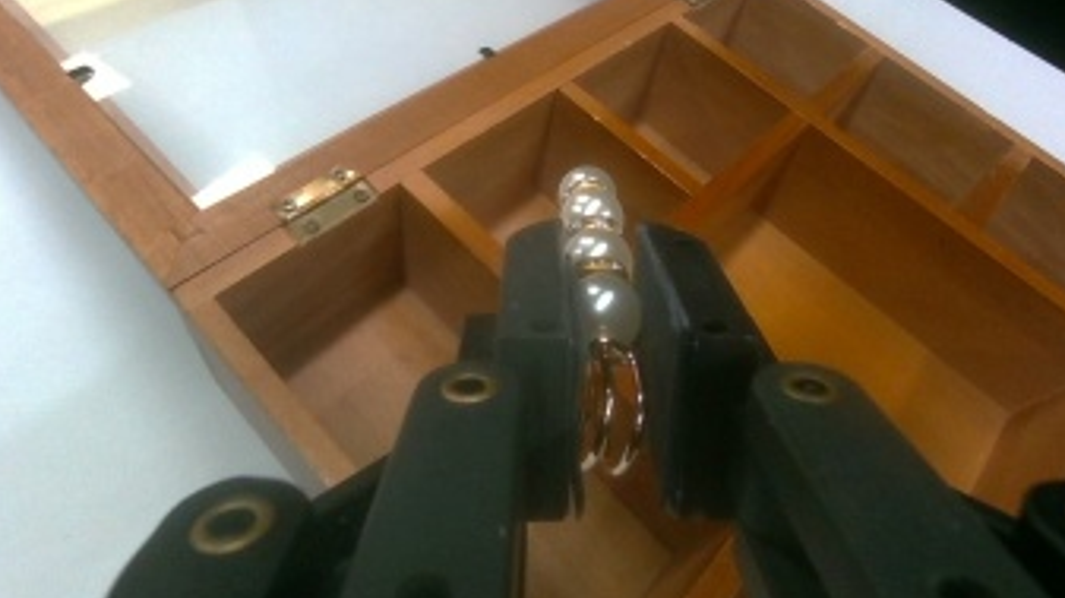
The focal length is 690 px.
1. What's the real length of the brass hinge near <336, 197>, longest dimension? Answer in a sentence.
I'd say 2.4 centimeters.
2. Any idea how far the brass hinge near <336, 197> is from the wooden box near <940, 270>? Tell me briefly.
Just about 19.7 centimeters.
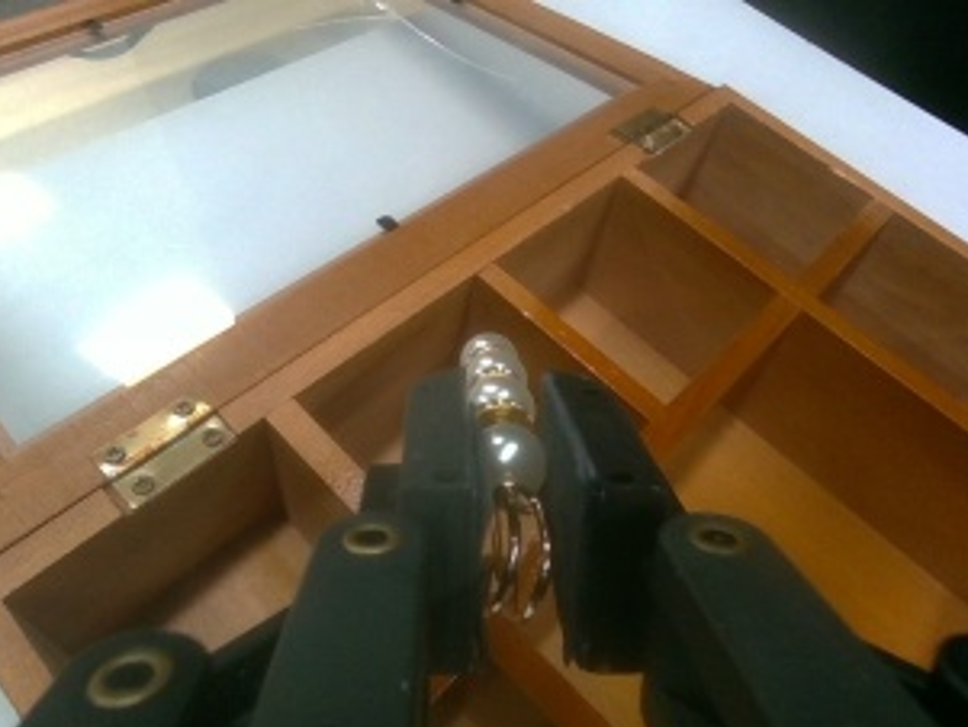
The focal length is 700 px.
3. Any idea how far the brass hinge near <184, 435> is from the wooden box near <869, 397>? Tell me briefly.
Just about 17.3 centimeters.
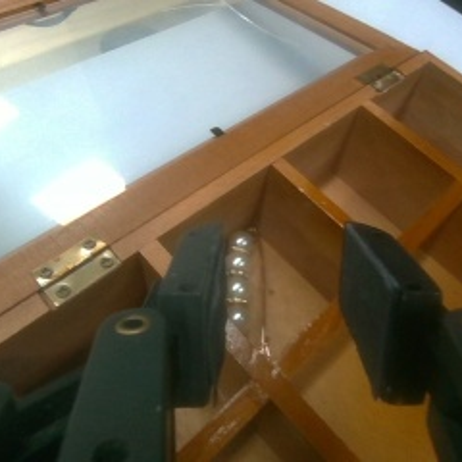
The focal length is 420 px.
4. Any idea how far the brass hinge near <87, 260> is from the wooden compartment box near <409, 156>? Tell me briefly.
Just about 14.7 centimeters.
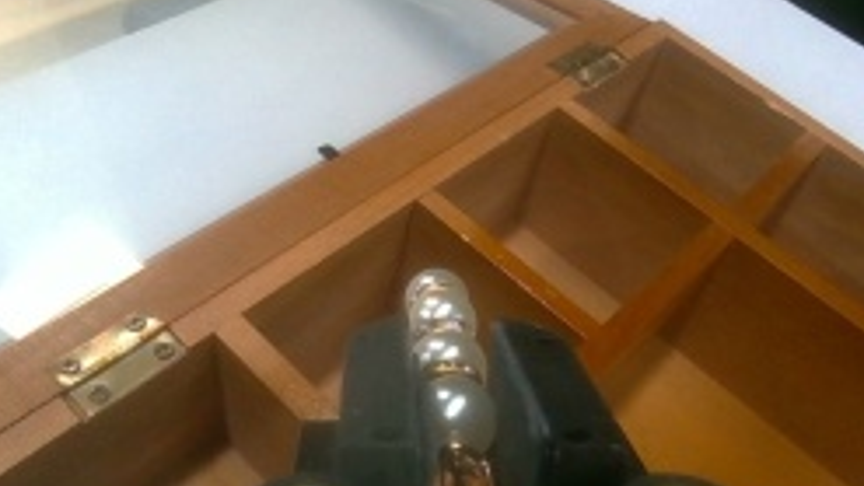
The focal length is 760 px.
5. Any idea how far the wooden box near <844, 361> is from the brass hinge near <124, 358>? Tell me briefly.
Just about 18.5 centimeters.
